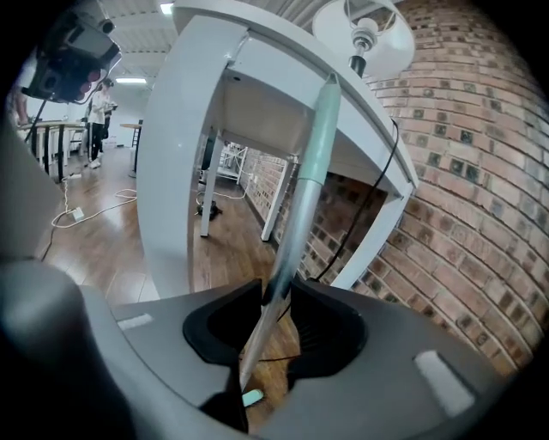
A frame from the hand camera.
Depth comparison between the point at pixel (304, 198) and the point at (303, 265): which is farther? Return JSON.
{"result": "point at (303, 265)"}

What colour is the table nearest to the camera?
The nearest table is white.

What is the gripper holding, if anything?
A slender pen-like object

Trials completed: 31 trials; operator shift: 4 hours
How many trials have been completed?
31 trials

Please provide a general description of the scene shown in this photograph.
The photograph shows an indoor room with a wood-look floor, a brick-patterned wall and a piece of furniture with legs close to the camera. A lamp stands on top of that furniture, and the gripper's jaws are visible in the foreground. Further back, a person is standing near some tables.

